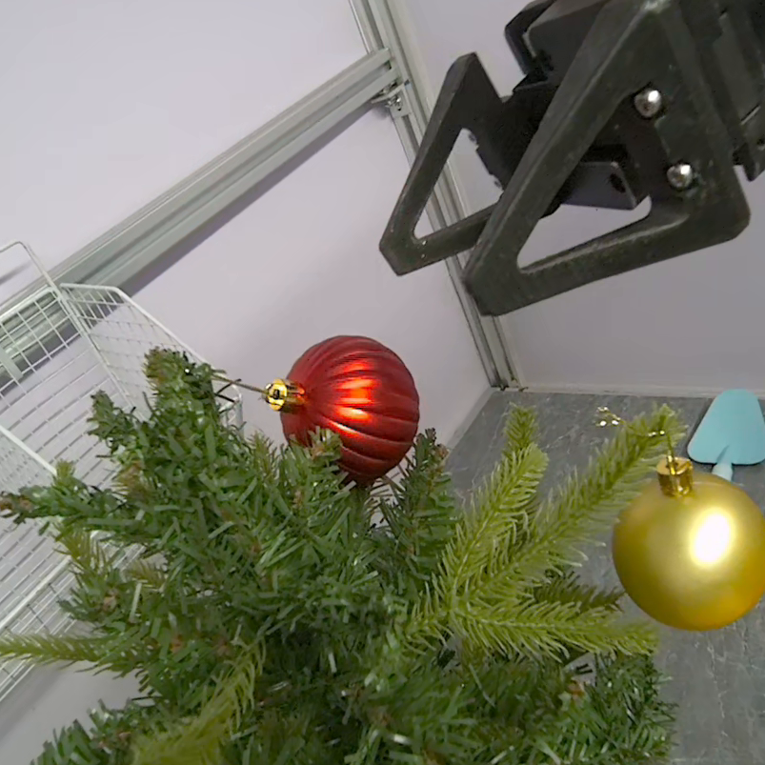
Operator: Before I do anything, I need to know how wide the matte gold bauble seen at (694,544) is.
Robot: 5.7 centimetres.
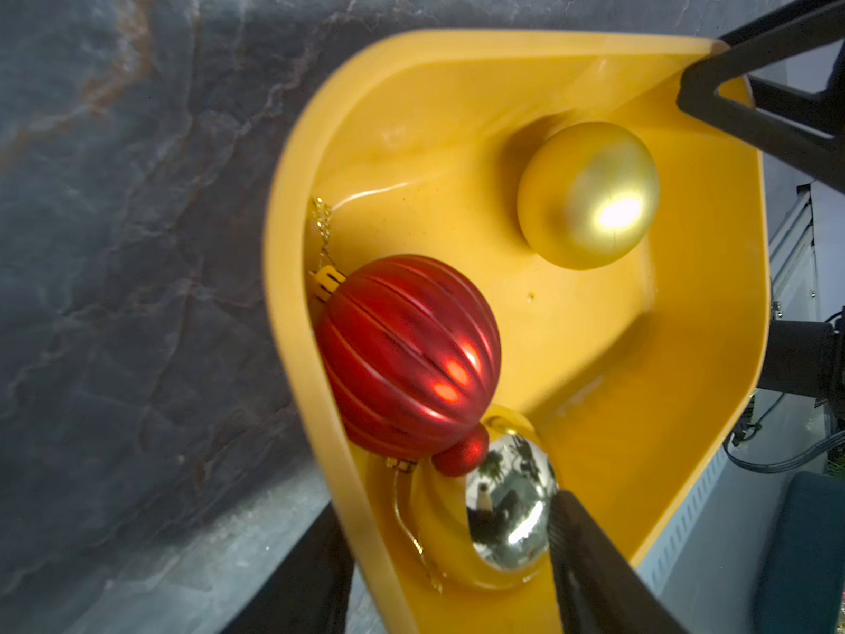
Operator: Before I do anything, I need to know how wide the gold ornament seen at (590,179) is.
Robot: 5.5 centimetres.
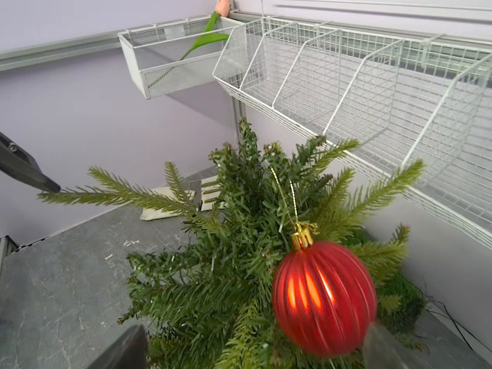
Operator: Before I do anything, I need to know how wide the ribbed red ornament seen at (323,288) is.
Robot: 5.3 centimetres.
